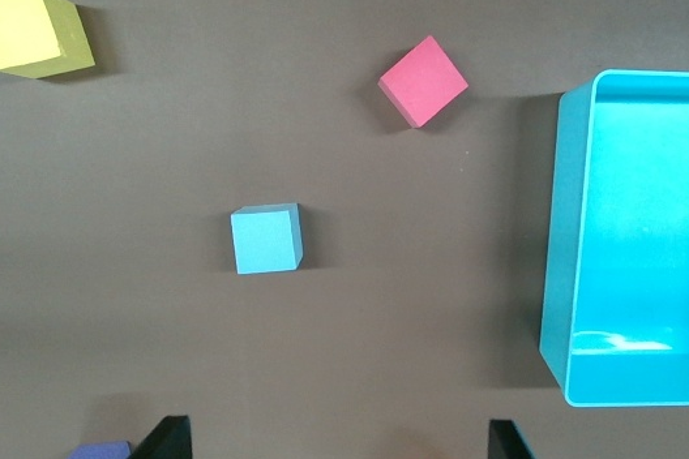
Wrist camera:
### After rotating the image 360 degrees, does the blue block near (265, 231) appear to the left of the pink cube near (422, 82)?
yes

### Viewing this photo upside down, on which side of the blue block near (265, 231) does the pink cube near (422, 82) appear: left or right?
left

